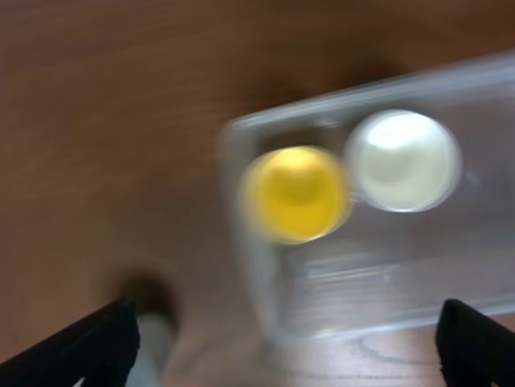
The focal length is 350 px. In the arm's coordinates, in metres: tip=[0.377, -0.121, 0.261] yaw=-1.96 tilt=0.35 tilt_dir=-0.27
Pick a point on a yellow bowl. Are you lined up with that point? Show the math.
Yellow bowl: pixel (295, 195)
Spot straight below the gripper: (291, 211)
Gap right in the picture ~ 0.003 m
Gap up in the picture ~ 0.014 m
Picture right, in the arm's axes = (cos(yaw), sin(yaw)) = (cos(-1.96), sin(-1.96)) = (-0.379, -0.925)
Picture up, in the arm's axes = (-sin(yaw), cos(yaw)) = (0.925, -0.379)
Move = gap right * picture right + gap up * picture up = 0.003 * (-0.379, -0.925) + 0.014 * (0.925, -0.379) = (0.012, -0.008) m
Target = tip + move = (0.377, -0.121) + (0.012, -0.008) = (0.389, -0.129) m
Distance to move = sqrt(0.012**2 + (-0.008)**2) = 0.014 m
Lined up (within 0.02 m)? 0.014 < 0.02, so yes
